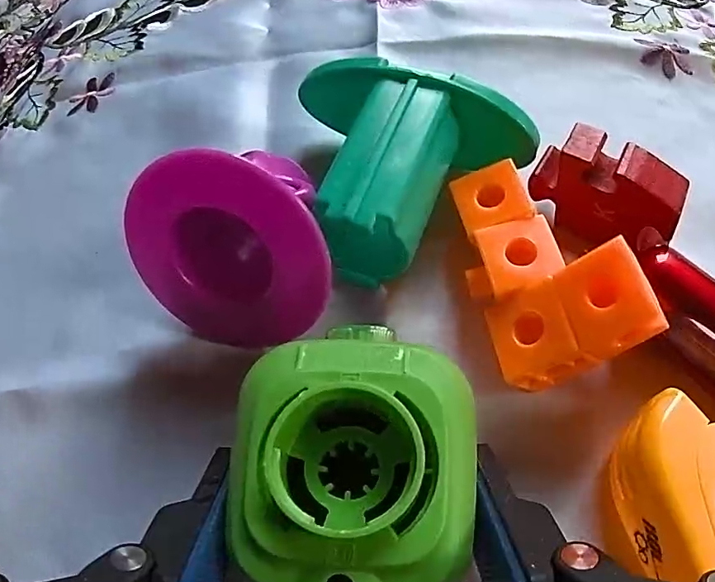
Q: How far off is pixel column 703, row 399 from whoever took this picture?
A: Approximately 11.1 centimetres.
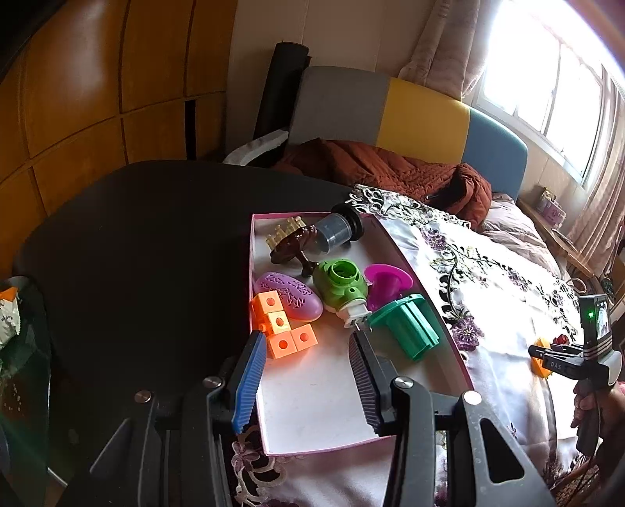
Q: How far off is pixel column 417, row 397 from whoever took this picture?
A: Approximately 6.6 centimetres.
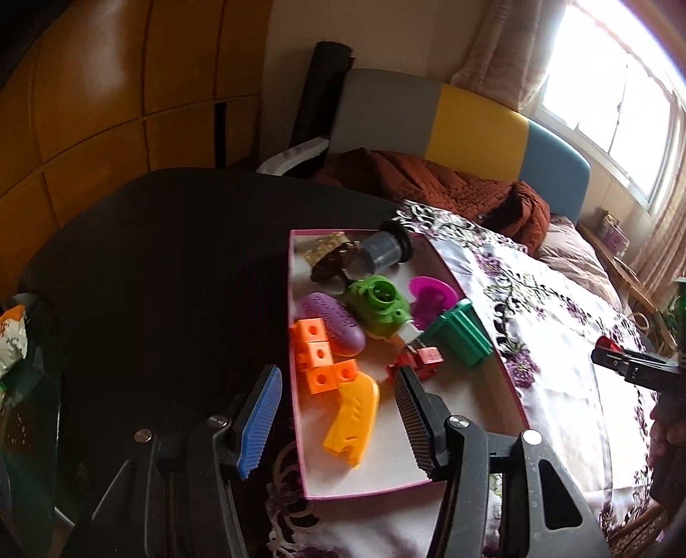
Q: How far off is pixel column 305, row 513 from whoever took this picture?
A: Approximately 13.6 centimetres.
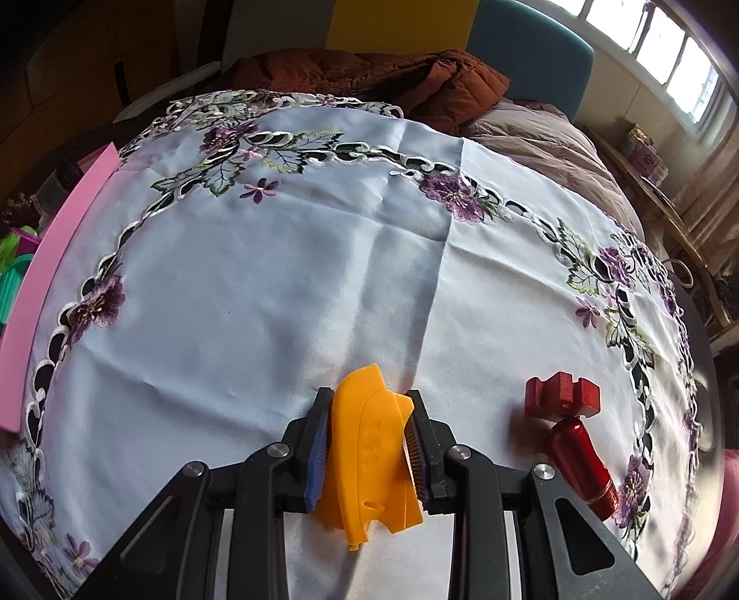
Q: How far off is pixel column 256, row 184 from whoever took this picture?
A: Approximately 17.7 centimetres.
